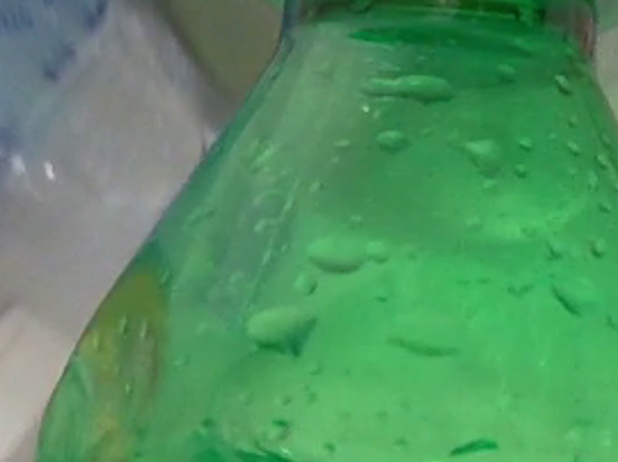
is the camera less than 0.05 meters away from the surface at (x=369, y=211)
No.
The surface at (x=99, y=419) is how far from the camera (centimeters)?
Around 6.0 centimeters.
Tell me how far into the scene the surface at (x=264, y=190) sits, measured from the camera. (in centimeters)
Around 6.5 centimeters.
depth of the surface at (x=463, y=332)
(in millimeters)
Around 55 millimeters.
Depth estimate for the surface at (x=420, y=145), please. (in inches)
Around 2.5 inches.
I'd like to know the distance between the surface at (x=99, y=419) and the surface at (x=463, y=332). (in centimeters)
Around 2.5 centimeters.
